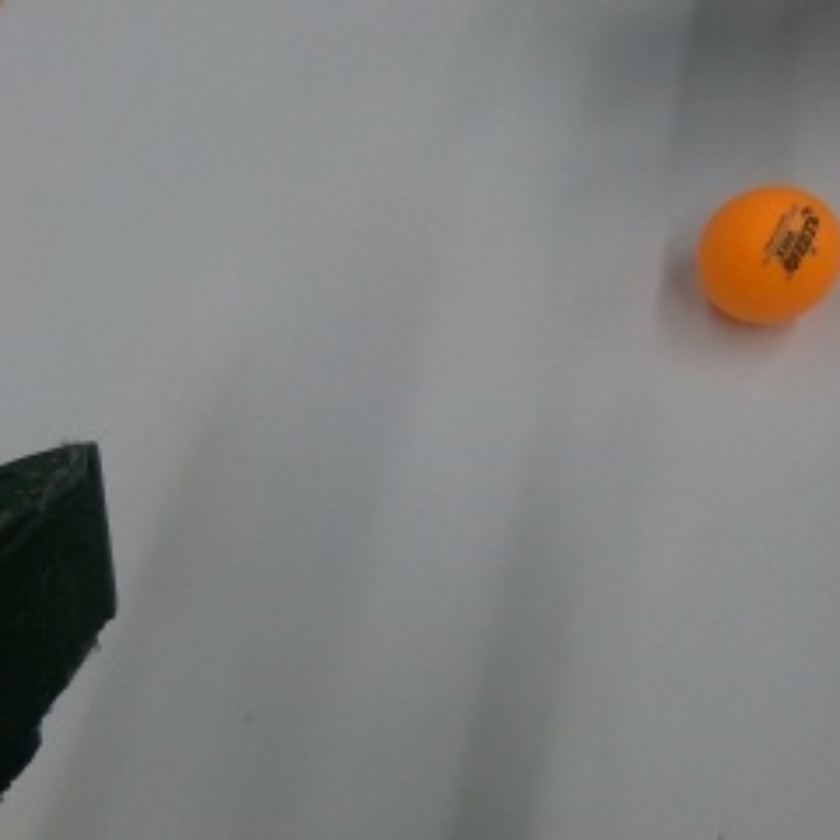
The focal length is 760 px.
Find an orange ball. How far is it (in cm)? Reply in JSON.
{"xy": [771, 253], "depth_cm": 20.9}
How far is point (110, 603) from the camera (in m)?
0.08
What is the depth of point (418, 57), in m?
0.32
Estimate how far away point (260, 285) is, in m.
0.28
